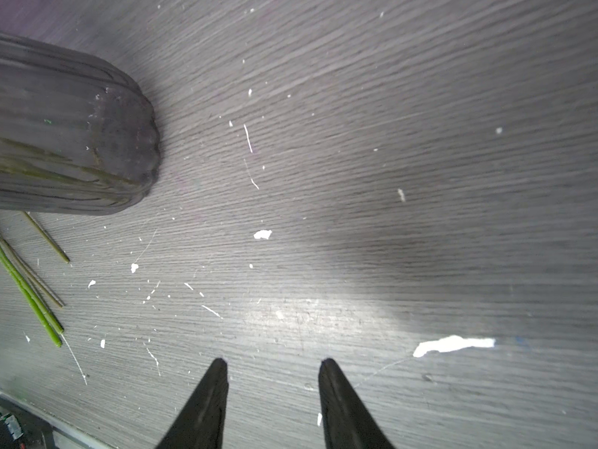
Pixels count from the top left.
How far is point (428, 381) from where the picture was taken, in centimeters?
roughly 13.2 cm
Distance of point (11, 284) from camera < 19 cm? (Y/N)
N
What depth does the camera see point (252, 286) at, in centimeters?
roughly 16.9 cm
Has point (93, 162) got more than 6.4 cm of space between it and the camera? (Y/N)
Y
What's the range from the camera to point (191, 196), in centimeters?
roughly 18.1 cm
